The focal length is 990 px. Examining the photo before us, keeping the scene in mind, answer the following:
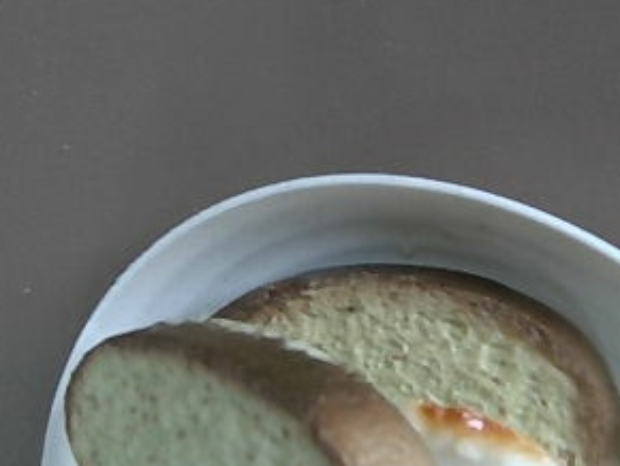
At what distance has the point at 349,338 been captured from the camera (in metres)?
0.219

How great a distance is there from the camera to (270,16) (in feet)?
0.789

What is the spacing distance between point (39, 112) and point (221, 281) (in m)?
0.083

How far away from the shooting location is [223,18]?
9.73 inches

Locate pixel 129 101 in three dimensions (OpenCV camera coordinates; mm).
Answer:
(-49, -35, 266)

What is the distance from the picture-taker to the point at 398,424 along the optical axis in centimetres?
14.3

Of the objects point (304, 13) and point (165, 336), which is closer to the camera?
point (165, 336)

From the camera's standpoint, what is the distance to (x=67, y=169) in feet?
0.919

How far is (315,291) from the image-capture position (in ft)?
0.728

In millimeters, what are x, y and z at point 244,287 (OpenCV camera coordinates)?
(-16, 13, 241)

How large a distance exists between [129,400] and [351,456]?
4.4 cm

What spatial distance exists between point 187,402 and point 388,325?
2.78 inches

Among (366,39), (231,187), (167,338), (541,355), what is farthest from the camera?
(231,187)

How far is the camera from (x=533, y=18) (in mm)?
209

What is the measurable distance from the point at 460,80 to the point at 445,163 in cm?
1.9

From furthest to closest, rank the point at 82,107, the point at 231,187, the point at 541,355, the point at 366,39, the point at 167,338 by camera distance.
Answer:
the point at 82,107 → the point at 231,187 → the point at 366,39 → the point at 541,355 → the point at 167,338

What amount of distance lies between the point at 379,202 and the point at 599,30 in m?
0.058

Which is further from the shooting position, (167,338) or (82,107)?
(82,107)

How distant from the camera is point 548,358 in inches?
7.81

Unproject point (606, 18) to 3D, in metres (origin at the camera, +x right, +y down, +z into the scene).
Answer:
(0.061, -0.044, 0.202)

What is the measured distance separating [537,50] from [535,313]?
0.184 ft

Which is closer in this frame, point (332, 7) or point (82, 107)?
point (332, 7)

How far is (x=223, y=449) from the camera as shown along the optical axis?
0.491ft
